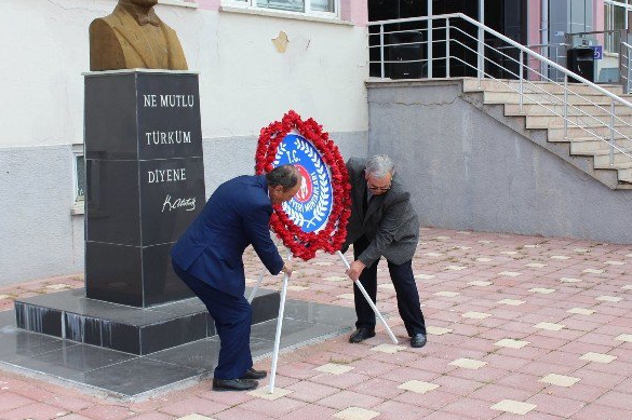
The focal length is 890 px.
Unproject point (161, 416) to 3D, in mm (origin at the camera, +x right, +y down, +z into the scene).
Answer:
(-834, 1113, 4820)

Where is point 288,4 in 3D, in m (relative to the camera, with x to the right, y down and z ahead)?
(-0.36, -2.75, 11.94)

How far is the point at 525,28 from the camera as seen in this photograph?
56.8 feet

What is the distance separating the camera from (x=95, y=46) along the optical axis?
259 inches

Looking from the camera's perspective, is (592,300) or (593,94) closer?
(592,300)

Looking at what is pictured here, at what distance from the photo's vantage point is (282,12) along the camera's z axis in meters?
11.4

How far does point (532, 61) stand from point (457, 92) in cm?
561

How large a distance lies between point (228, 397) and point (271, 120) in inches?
261

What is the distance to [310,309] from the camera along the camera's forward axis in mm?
7257

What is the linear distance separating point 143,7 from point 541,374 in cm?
384

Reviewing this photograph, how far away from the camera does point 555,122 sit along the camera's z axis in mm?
12037

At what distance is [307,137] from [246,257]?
4.34 meters

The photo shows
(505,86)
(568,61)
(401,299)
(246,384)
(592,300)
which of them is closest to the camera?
(246,384)

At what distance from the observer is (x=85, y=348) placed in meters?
6.04

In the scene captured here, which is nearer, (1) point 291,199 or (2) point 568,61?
(1) point 291,199

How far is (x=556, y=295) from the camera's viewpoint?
7.99m

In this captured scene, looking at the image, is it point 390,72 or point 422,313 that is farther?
point 390,72

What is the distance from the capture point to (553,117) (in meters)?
11.9

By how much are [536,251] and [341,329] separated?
446 cm

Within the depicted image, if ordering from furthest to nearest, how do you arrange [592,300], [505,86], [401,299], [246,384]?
1. [505,86]
2. [592,300]
3. [401,299]
4. [246,384]

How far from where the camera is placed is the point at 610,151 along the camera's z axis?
36.2 ft

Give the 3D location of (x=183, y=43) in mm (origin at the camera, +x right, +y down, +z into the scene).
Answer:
(-1506, -1885, 10094)

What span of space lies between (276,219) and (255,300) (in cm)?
136
